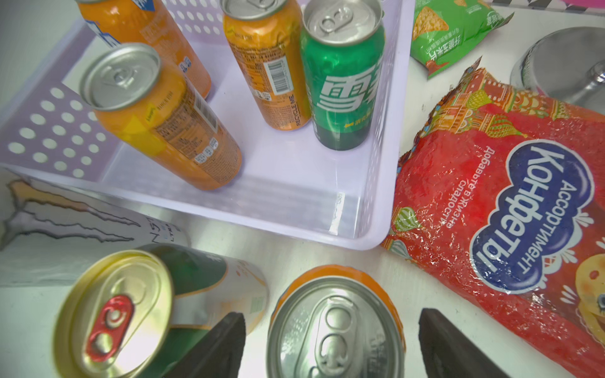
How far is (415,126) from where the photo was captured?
253 mm

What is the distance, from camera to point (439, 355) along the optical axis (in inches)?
2.89

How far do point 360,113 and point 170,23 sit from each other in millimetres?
208

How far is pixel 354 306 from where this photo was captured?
9.1 centimetres

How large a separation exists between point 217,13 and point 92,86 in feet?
0.648

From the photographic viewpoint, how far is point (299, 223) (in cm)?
21.9

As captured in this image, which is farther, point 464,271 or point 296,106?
point 296,106

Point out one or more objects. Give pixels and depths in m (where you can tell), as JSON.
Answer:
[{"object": "red bag", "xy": [458, 196], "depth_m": 0.178}, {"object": "basket", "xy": [295, 226]}]

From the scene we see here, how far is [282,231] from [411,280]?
0.135 meters

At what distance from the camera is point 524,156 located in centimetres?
17.8

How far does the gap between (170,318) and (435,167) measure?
0.212m

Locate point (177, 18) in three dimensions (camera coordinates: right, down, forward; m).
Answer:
(-0.191, -0.226, 0.285)

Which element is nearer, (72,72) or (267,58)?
(267,58)

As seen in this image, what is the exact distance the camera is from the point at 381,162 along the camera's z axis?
15.0 centimetres

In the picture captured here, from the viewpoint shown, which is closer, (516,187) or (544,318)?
(544,318)

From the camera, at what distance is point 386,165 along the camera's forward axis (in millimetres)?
149

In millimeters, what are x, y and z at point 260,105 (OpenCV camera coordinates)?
(-62, -92, 222)

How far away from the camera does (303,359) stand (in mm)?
87
